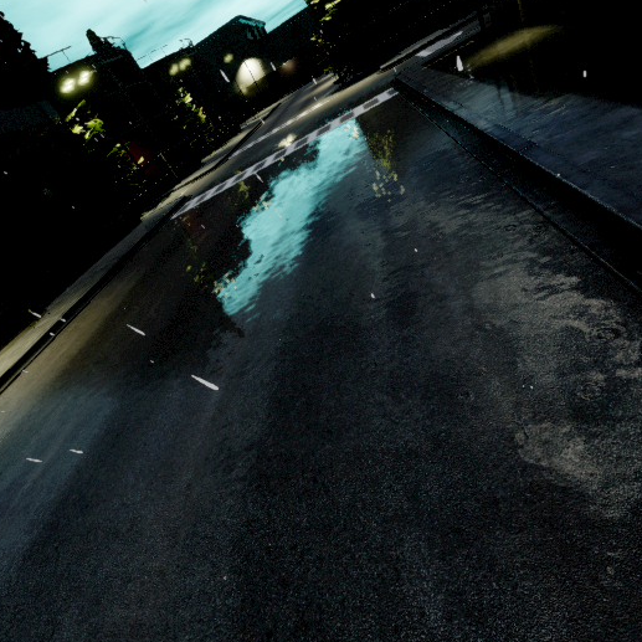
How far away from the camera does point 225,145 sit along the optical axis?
167 feet

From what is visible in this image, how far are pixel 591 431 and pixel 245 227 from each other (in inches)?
472

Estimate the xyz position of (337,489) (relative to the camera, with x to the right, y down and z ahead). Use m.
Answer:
(0.15, 1.61, 3.79)

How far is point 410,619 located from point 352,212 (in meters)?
8.20

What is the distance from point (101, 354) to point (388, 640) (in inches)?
390

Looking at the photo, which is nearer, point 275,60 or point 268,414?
point 268,414

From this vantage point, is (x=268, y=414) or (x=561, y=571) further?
(x=268, y=414)

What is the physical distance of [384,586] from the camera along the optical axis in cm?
295

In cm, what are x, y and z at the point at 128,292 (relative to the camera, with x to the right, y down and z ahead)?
(-695, -103, 1430)

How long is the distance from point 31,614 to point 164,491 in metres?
1.80

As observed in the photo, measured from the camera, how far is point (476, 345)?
4357mm

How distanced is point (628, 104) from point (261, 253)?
25.7 ft

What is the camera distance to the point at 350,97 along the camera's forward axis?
27.6 metres

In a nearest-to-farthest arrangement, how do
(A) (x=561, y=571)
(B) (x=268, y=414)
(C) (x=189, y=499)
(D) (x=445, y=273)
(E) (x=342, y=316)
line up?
(A) (x=561, y=571)
(C) (x=189, y=499)
(B) (x=268, y=414)
(D) (x=445, y=273)
(E) (x=342, y=316)

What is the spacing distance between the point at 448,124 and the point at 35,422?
12.8m

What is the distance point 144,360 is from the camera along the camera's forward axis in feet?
28.2

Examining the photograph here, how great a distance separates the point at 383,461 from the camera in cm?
379

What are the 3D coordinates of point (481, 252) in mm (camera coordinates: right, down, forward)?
(2280, -973, 5675)

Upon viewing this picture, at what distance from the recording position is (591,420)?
3.17 m

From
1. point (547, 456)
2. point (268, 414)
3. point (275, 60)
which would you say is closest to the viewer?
point (547, 456)

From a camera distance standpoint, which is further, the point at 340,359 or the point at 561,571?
the point at 340,359

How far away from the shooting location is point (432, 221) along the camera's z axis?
23.4 ft

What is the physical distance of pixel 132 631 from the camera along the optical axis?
367cm
